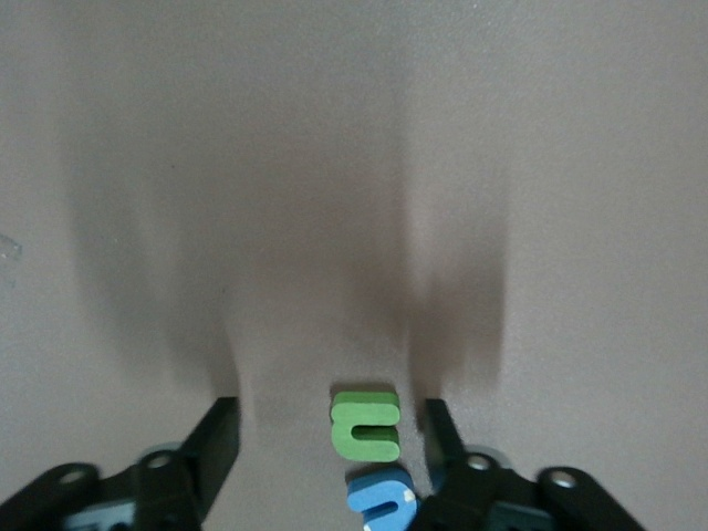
Would the gripper have to move left or right to meet the green letter at pixel (365,424)? -> right
In the end effector frame, what up/down move lines me up with the green letter at pixel (365,424), in cm? Roughly is fine. Digits only. Use signs: + is down. -> -1
